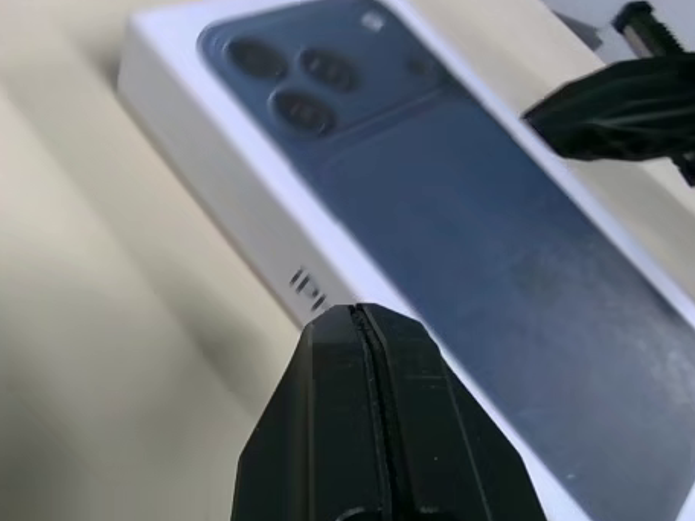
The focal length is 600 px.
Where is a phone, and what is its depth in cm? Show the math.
Location: (602, 377)
Edge pixels: (285, 7), (692, 481)
Size in the image = √((692 − 285)² + (481 − 7)²) = 625 px
Physical size ≈ 16.4 cm
Distance from the camera = focal length × physical size ÷ size in the image = 600 × 16.4 ÷ 625 = 15.7 cm
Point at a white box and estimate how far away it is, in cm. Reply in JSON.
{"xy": [297, 247], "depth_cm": 13.8}
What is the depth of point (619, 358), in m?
0.156
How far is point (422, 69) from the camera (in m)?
0.191
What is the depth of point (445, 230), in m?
0.152
